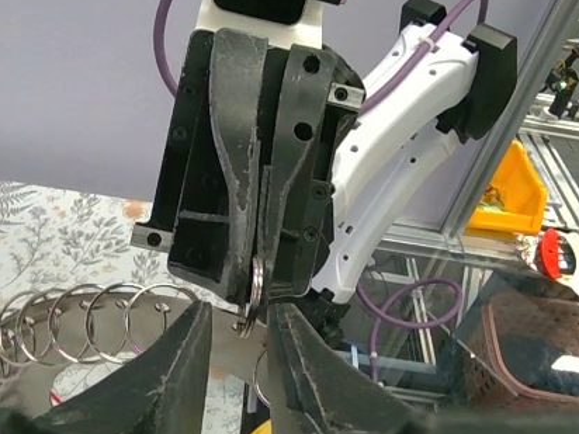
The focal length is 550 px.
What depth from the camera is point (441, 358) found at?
2.277 ft

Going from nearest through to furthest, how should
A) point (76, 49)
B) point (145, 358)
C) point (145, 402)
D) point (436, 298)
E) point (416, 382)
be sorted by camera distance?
point (145, 402) → point (145, 358) → point (416, 382) → point (76, 49) → point (436, 298)

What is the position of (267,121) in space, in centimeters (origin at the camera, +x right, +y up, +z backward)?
(-0.9, 3.6, -20.7)

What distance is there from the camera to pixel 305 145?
0.202 m

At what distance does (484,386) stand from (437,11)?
44.4cm

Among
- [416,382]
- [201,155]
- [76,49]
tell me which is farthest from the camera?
[76,49]

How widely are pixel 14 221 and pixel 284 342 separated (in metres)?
0.730

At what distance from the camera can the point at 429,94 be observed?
0.431m

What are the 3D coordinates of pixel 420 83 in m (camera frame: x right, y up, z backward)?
(0.099, 0.101, -0.428)

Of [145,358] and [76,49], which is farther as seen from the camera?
[76,49]

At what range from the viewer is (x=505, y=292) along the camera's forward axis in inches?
32.17

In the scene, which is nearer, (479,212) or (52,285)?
(52,285)

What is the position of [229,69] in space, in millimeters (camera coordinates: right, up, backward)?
(-23, 56, -210)

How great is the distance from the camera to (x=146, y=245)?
22.6cm

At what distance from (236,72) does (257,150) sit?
0.038 m

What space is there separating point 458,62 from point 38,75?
572mm

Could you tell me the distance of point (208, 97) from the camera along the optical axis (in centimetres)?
22.1

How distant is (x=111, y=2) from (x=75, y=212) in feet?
0.950

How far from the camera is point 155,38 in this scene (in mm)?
349

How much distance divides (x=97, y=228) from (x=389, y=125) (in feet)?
1.593

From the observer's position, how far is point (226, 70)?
0.210m

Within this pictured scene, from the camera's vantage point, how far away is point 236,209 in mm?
166

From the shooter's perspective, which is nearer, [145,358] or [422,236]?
[145,358]
